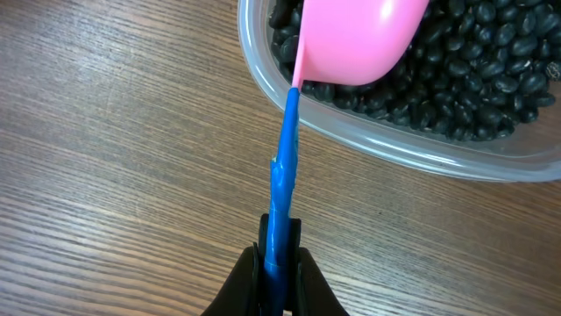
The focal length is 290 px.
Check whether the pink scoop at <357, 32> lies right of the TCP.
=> Yes
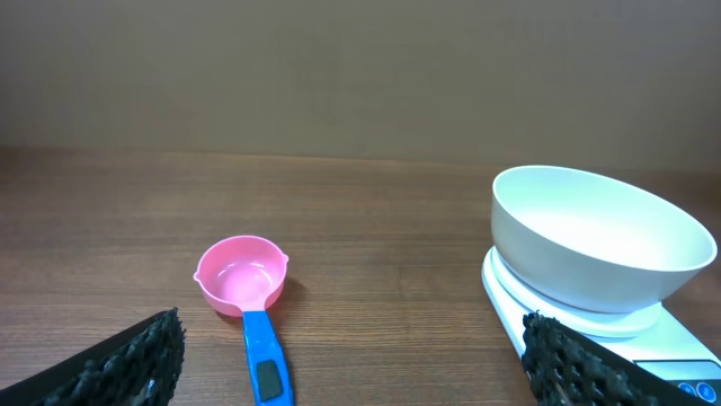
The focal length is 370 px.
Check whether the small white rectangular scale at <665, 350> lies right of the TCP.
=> Yes
